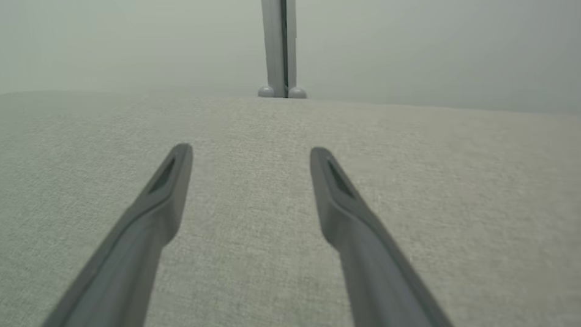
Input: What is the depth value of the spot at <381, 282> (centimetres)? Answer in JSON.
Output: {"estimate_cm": 6.9}
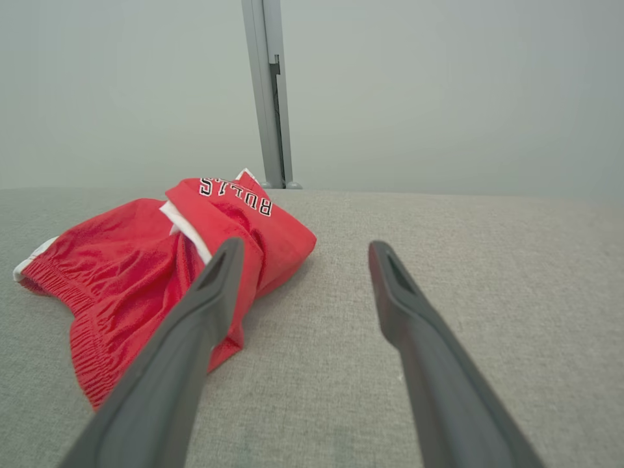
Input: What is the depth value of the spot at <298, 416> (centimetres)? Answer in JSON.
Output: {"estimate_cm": 17.1}
